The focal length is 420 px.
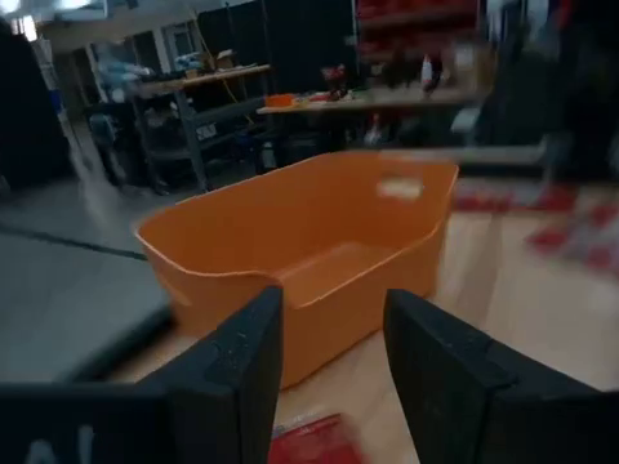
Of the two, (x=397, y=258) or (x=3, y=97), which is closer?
(x=397, y=258)

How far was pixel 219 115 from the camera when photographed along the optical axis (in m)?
3.534

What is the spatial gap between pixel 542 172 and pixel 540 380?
2.329 ft

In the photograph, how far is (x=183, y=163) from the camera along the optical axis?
3.960 meters

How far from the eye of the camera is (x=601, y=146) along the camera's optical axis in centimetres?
61.7

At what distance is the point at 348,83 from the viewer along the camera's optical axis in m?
3.507

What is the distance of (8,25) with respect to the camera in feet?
11.907

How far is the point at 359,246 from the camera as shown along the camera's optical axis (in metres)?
0.514

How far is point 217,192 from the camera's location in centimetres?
42.4

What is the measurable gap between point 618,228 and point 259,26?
4080 mm

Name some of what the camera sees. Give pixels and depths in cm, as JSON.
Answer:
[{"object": "orange tub", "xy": [312, 263], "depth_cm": 49.8}]

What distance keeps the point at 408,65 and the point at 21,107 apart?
351.0cm

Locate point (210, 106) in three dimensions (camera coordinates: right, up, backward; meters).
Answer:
(-0.904, 1.149, -3.805)

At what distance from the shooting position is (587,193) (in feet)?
1.940

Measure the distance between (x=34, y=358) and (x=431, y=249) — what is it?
85.34 inches

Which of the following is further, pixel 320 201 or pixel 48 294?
pixel 48 294

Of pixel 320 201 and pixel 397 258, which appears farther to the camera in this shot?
pixel 320 201

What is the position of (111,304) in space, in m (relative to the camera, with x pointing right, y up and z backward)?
(-1.104, -0.406, -2.292)
